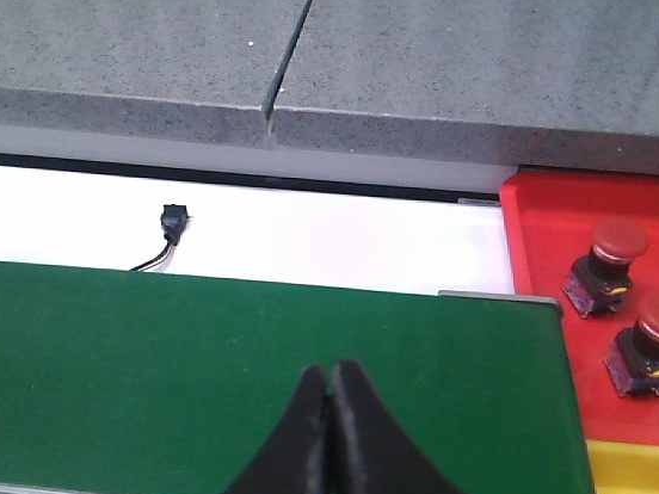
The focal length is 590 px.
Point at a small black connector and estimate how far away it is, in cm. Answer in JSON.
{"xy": [174, 218], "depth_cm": 51.3}
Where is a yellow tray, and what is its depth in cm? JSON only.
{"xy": [654, 489], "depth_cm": 36.1}
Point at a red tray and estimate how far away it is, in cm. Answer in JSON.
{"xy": [550, 209], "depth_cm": 53.1}
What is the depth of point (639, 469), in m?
0.355
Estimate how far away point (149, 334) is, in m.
0.363
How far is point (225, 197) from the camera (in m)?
0.556
